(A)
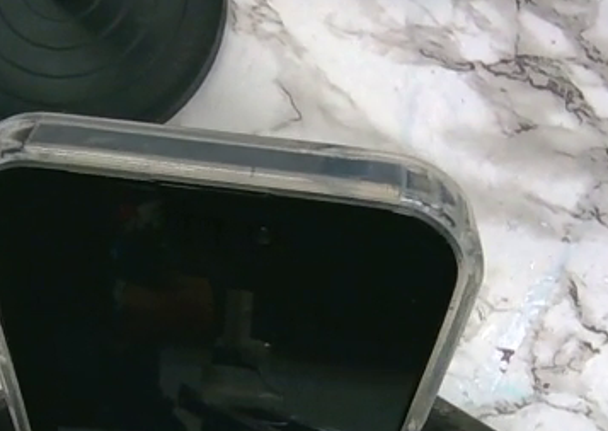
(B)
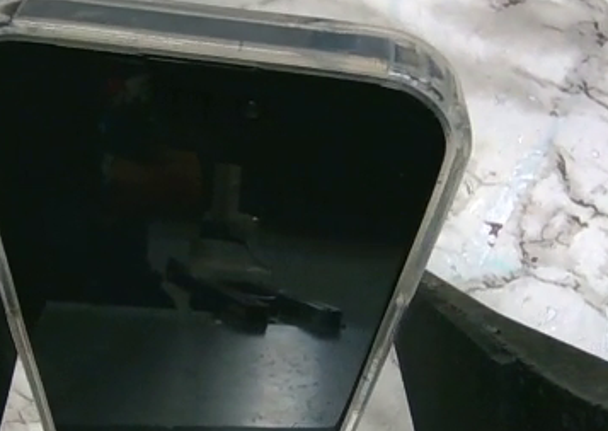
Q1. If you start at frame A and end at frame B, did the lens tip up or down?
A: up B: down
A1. B

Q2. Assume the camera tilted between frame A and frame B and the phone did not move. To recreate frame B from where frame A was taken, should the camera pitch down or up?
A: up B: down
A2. B

